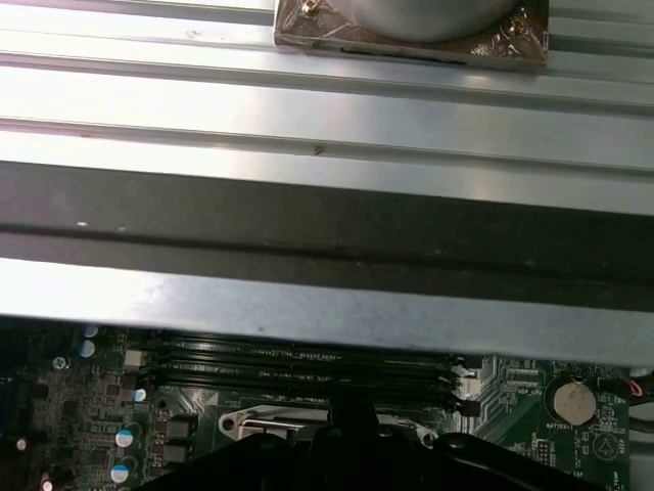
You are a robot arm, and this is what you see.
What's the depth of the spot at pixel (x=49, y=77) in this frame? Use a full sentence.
The range from the camera to the spot at pixel (x=49, y=77) is 231mm.
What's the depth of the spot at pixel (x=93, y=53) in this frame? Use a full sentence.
The range from the camera to the spot at pixel (x=93, y=53) is 234mm.
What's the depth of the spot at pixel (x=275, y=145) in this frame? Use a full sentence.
The range from the camera to the spot at pixel (x=275, y=145) is 232mm.
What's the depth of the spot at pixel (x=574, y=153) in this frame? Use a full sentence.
The range from the camera to the spot at pixel (x=574, y=153) is 233mm.
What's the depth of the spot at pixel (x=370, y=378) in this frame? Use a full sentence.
The range from the camera to the spot at pixel (x=370, y=378) is 186mm.
